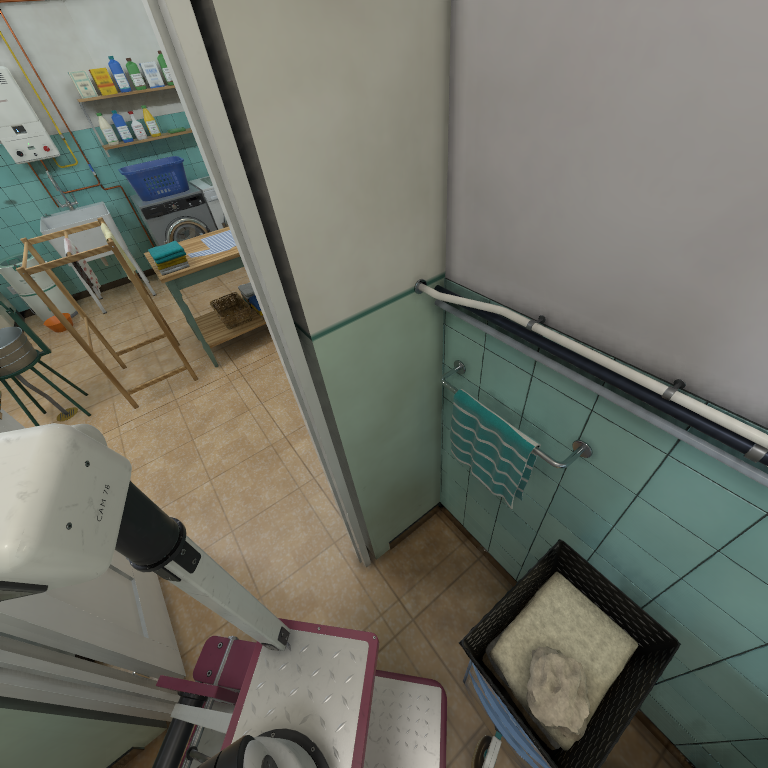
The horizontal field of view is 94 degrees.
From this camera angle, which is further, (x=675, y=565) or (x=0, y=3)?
(x=0, y=3)

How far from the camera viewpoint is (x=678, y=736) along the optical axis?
1.090 m

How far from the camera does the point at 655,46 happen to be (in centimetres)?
44.5

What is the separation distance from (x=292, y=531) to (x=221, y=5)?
1871 mm

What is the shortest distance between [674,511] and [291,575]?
1.537 meters

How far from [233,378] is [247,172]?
235.1cm

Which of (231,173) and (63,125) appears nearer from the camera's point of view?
(231,173)

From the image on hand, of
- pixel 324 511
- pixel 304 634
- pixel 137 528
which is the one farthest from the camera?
pixel 324 511

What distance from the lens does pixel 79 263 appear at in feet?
6.945

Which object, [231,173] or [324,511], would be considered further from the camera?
[324,511]

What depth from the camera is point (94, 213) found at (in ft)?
11.920

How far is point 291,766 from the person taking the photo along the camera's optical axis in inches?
16.46

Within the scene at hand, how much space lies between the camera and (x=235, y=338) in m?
3.174

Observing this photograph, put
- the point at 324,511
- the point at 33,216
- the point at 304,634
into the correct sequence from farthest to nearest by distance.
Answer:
the point at 33,216 → the point at 324,511 → the point at 304,634

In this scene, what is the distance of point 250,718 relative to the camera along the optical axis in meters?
0.548

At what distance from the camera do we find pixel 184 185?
3.666 metres

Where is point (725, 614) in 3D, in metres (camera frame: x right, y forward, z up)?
(0.711, 0.747, -0.480)

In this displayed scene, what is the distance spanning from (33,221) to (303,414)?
14.572 ft

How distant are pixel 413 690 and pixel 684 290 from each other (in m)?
1.338

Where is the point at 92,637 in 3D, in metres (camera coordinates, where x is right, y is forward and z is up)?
(-0.859, 1.058, -0.747)

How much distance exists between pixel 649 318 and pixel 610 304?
6.6 centimetres

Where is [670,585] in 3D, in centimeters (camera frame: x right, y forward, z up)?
(66.4, 83.3, -46.7)

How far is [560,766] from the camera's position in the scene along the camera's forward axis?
71.9 centimetres
